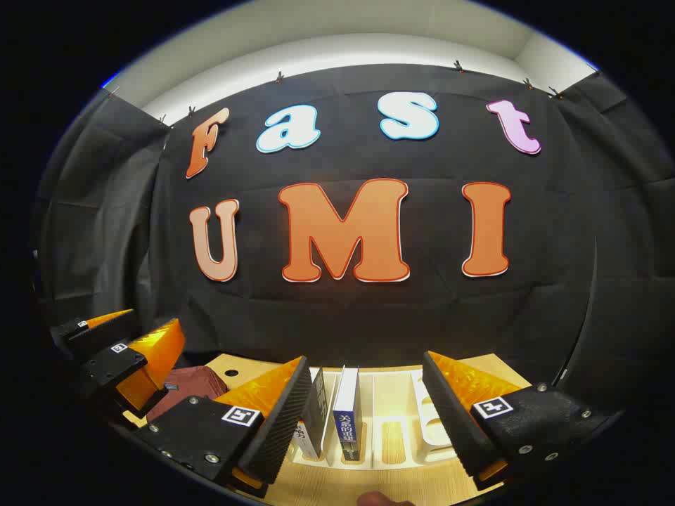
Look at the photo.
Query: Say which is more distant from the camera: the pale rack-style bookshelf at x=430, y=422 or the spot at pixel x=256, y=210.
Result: spot at pixel x=256, y=210
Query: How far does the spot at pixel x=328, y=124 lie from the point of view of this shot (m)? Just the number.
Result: 0.636
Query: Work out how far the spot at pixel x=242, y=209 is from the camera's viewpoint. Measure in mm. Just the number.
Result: 679
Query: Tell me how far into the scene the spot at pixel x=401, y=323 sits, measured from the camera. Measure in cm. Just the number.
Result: 64.4
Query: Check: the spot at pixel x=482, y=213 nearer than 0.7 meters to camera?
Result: Yes
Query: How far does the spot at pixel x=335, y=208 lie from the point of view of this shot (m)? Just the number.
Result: 0.613
